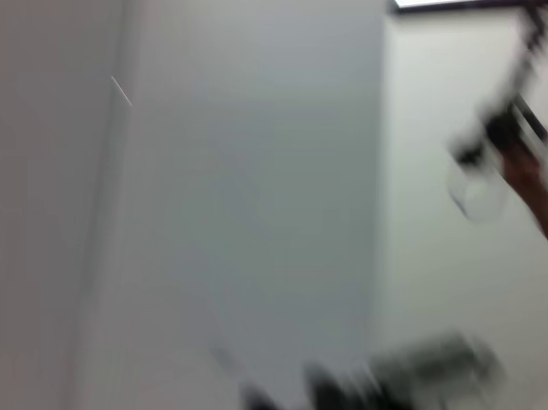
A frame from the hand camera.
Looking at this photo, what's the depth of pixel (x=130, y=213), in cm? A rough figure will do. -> Looks like 90 centimetres.
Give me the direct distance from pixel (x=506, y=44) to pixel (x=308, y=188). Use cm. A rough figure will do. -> roughly 104 centimetres
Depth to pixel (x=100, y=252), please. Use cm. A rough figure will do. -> Maybe 91 centimetres.
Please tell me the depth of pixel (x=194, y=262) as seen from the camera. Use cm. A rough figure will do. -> Approximately 89 centimetres.
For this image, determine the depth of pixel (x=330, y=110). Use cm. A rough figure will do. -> About 89 centimetres from the camera.
